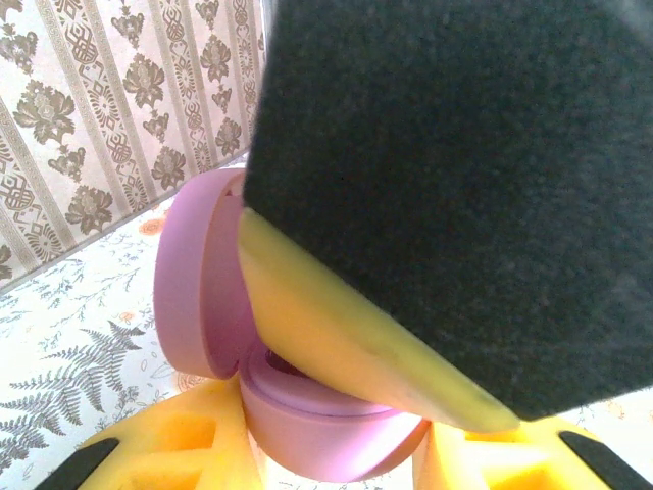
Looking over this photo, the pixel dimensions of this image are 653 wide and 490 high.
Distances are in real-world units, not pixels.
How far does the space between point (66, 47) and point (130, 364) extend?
0.38 m

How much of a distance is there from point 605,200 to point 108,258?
22.11 inches

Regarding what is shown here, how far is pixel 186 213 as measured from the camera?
63mm

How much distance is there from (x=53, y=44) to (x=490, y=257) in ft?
1.91

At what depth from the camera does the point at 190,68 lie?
61.9 centimetres

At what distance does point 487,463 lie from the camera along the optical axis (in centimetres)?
5.6

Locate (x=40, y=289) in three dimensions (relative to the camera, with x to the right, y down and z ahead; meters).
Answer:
(-0.339, 0.051, 0.460)

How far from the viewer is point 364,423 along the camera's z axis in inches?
2.42

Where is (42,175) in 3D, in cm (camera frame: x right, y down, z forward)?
(-35.6, -8.7, 48.7)

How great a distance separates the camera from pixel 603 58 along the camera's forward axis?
2.8 cm

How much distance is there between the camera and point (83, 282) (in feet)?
1.54

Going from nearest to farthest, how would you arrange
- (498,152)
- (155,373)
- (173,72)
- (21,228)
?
1. (498,152)
2. (155,373)
3. (21,228)
4. (173,72)

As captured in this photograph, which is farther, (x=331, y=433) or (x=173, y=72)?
(x=173, y=72)

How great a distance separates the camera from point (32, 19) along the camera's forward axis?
1.406 feet

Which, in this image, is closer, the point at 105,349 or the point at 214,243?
the point at 214,243

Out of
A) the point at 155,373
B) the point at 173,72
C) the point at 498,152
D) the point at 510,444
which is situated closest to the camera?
the point at 498,152

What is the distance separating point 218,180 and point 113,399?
0.36m

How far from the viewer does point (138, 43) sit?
1.757ft

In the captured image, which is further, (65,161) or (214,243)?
(65,161)

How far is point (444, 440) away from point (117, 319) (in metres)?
0.44

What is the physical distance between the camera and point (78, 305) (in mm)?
441

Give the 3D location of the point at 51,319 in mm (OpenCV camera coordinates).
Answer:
(-301, 79, 425)
